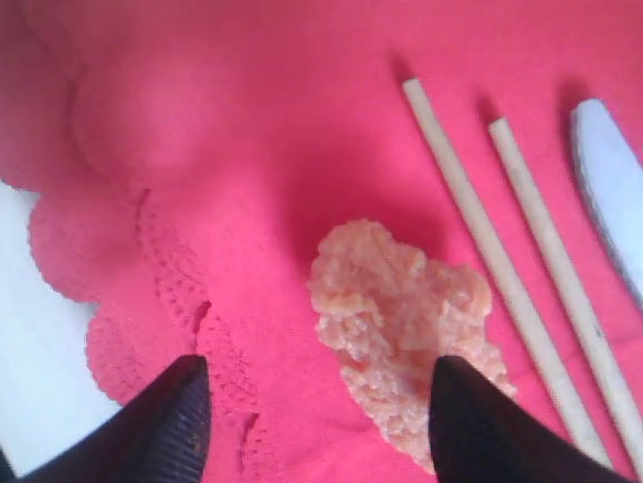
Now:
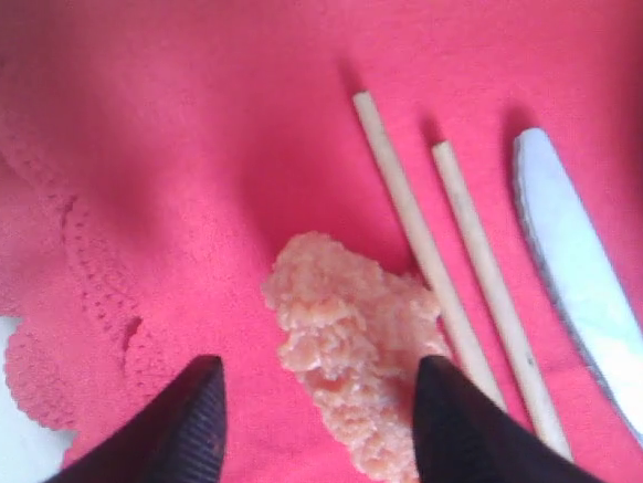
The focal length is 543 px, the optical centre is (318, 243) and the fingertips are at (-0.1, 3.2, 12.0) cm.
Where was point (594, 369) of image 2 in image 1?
out of view
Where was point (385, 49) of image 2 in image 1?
[434, 34]
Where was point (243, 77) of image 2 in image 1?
[294, 73]
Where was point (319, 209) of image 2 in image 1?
[367, 196]
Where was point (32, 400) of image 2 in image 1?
[111, 381]
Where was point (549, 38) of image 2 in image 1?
[602, 10]
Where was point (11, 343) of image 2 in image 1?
[91, 327]
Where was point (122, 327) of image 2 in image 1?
[192, 311]
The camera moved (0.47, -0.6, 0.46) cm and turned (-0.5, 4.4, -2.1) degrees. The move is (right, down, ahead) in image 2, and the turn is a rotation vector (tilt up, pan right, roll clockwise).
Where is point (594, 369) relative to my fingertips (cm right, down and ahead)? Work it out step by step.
Match in image 1: out of view, so can't triangulate
Depth by eye ≈ 14.7 cm
Right of the camera = (x - centre x) × depth / focal length = (594 - 318) × 14.7 / 543 = 7.5 cm
Down from the camera = (y - centre y) × depth / focal length = (369 - 243) × 14.7 / 543 = 3.4 cm
From the fingertips = (right, down, depth) - fingertips = (7.5, 3.4, 14.7) - (-0.1, 3.2, 12.0) = (7.6, 0.2, 2.7) cm
Between the fingers? no
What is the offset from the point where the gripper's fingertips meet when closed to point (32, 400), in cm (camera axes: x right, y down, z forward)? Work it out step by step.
Match in image 1: (111, 381)
Lens distortion: small
With the camera's turn undone = (111, 381) rotated by (0.5, -4.4, 2.1) degrees = (57, 372)
Parallax in y = 372 - 400 = -28 px
Pixels from centre = 372 - 243 = 129 px
Depth = (focal length × move down - pixels from centre × move ahead) / parallax = (543 × (-0.6) - 129 × 0.46) / (-28) = (-325.8 - 59.34) / (-28) = -385.14 / (-28) = 13.8 cm
Right of the camera = (x - centre x) × depth / focal length = (32 - 318) × 13.8 / 543 = -7.3 cm
Down from the camera = (y - centre y) × depth / focal length = (400 - 243) × 13.8 / 543 = 4.0 cm
From the fingertips = (right, down, depth) - fingertips = (-7.3, 4.0, 13.8) - (-0.1, 3.2, 12.0) = (-7.2, 0.8, 1.8) cm
Between the fingers? no
